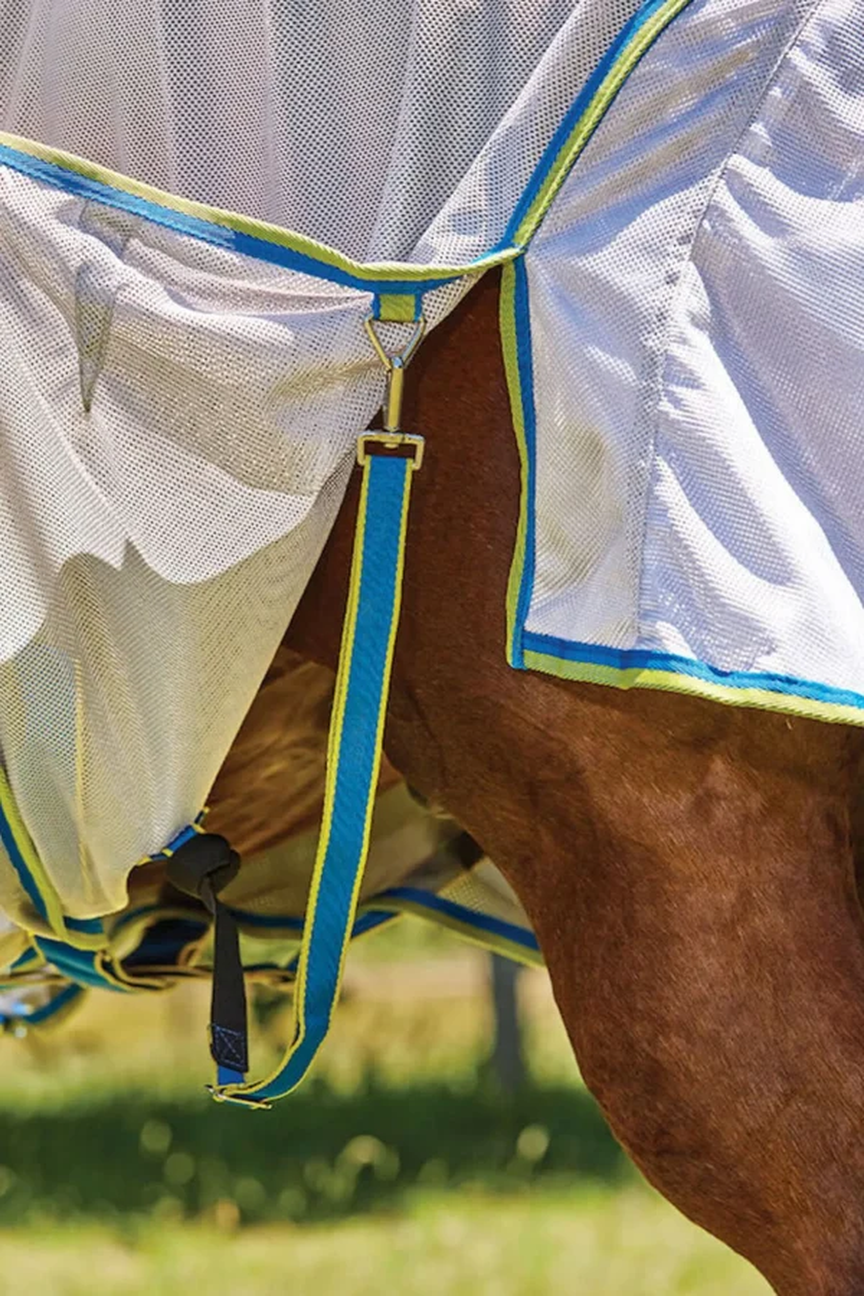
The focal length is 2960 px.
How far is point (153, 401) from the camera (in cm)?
213.0
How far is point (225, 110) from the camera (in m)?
2.120
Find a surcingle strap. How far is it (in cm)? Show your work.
Pixel: (346, 762)
Endpoints: (288, 1090), (403, 445)
Span in the image = √((403 − 288)² + (1090 − 445)²) = 655 px
True span ≈ 48.1 cm
Depth = focal length × true span ÷ span in the image = 2960 × 48.1 ÷ 655 = 217.4 cm
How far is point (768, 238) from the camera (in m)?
2.023
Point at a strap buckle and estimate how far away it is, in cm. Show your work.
Pixel: (395, 370)
Endpoints: (373, 316), (415, 467)
Span in the image = √((415 − 373)² + (467 − 316)²) = 157 px
True span ≈ 11.2 cm
Depth = focal length × true span ÷ span in the image = 2960 × 11.2 ÷ 157 = 211.2 cm
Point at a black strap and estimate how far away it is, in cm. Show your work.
Pixel: (228, 968)
Endpoints: (202, 833), (242, 1072)
Span in the image = √((242 − 202)² + (1072 − 833)²) = 242 px
True span ≈ 19.6 cm
Depth = focal length × true span ÷ span in the image = 2960 × 19.6 ÷ 242 = 239.7 cm
